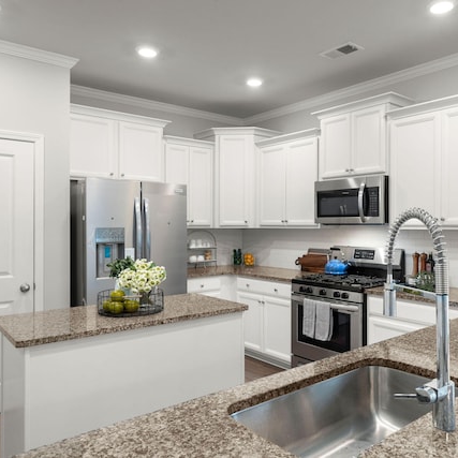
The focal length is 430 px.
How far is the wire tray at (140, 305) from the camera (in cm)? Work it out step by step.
Edges: (96, 304), (164, 301)
True size ≈ 36.3 cm
Apparent size = √((164 − 96)² + (304 − 301)²) = 68 px
Distance from the camera = focal length × true size / apparent size = 430 × 36.3 / 68 = 229.5 cm
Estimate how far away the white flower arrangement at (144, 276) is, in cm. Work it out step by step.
Edges: (117, 276), (166, 276)
True size ≈ 26.1 cm
Apparent size = 166 − 117 = 49 px
Distance from the camera = focal length × true size / apparent size = 430 × 26.1 / 49 = 229.0 cm
